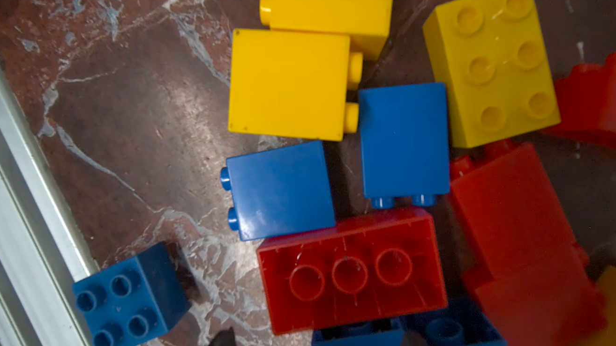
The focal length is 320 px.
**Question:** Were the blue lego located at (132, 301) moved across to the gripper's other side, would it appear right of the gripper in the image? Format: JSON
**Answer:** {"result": "yes"}

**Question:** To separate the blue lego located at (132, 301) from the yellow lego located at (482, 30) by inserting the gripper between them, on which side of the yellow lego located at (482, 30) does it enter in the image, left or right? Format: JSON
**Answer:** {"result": "left"}

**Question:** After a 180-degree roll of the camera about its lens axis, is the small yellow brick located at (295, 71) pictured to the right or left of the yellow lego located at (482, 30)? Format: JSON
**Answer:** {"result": "right"}

